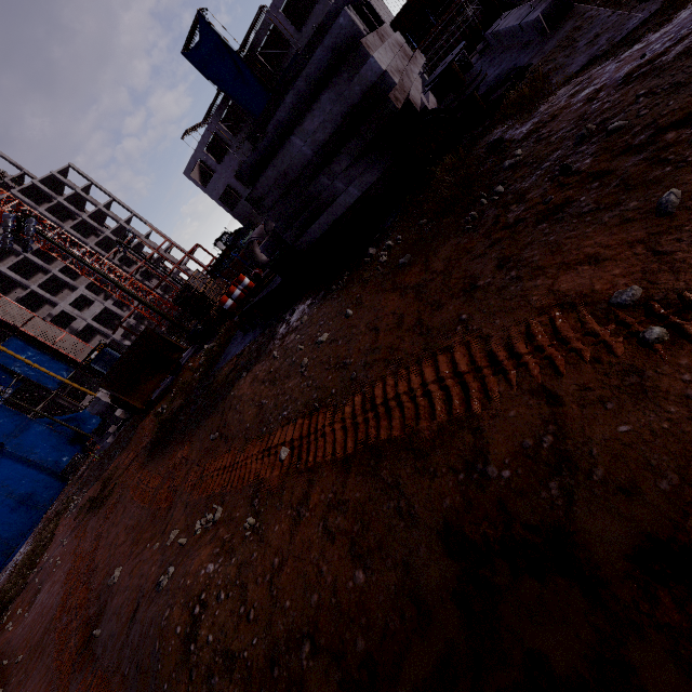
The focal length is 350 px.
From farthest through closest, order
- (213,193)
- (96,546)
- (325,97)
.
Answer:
(213,193) > (96,546) > (325,97)

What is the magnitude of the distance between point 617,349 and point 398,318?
252 cm

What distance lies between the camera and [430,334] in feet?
11.3

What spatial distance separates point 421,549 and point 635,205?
280cm

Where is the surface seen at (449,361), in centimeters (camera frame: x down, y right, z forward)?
(13, 85, 283)

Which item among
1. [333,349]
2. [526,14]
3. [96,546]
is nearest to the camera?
[333,349]

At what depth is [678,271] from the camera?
193cm

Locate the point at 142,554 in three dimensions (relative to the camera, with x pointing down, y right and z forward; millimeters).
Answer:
(3325, -3256, 5527)

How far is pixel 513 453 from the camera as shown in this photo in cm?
194

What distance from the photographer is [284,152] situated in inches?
290

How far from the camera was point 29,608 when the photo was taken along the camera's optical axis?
11.8 metres

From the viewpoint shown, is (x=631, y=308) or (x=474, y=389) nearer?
(x=631, y=308)

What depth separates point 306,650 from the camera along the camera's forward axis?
230 centimetres

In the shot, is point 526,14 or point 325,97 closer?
point 325,97

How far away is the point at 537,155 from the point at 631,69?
109 cm

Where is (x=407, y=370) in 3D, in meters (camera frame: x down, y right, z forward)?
(0.24, 0.60, 3.40)

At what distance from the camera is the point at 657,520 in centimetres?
136

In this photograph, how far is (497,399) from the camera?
88.7 inches

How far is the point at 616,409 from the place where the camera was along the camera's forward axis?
169cm

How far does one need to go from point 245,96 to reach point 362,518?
40.9 meters

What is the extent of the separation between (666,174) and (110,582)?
29.0ft

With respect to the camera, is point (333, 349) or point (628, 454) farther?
point (333, 349)

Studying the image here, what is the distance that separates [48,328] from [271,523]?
6086 cm
